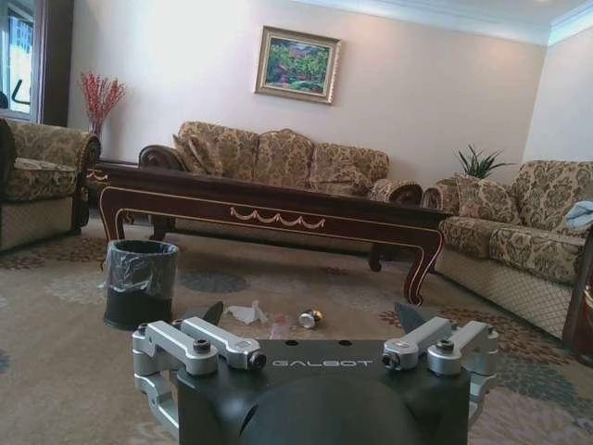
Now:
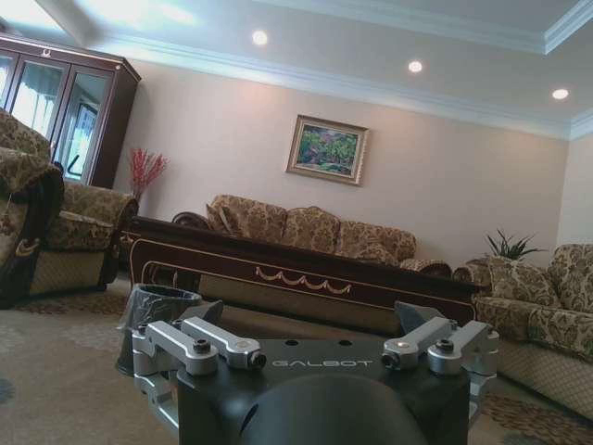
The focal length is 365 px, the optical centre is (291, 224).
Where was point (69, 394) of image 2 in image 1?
[64, 355]
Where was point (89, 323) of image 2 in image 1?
[69, 274]
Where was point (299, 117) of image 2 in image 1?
[266, 29]
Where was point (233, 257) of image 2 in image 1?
[206, 199]
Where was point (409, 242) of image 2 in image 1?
[382, 162]
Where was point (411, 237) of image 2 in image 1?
[385, 157]
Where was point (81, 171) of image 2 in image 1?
[28, 98]
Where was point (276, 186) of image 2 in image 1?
[245, 109]
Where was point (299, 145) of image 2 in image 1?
[267, 61]
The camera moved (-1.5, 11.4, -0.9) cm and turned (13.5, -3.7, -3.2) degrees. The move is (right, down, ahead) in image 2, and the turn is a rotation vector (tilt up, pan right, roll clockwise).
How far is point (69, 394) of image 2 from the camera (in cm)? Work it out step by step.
Match in image 1: (64, 355)
Lens distortion: small
Corrected for the turn = (64, 355) rotated by (-13.5, 3.7, 3.2) degrees = (62, 441)
Disparity in y = 441 - 394 = 47 px
Pixels from centre = 441 - 224 = 217 px
Depth = (focal length * move down - pixels from centre * move ahead) / disparity = (365 * 11.4 - 217 * (-0.9)) / 47 = (4161 - (-195.3)) / 47 = 4356.3 / 47 = 92.7 cm
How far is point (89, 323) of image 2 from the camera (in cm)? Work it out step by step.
Match in image 1: (69, 274)
Lens distortion: small
Corrected for the turn = (69, 274) rotated by (-13.5, 3.7, 3.2) degrees = (84, 350)
Disparity in y = 350 - 323 = 27 px
Pixels from centre = 350 - 224 = 126 px
Depth = (focal length * move down - pixels from centre * move ahead) / disparity = (365 * 11.4 - 126 * (-0.9)) / 27 = (4161 - (-113.4)) / 27 = 4274.4 / 27 = 158.3 cm
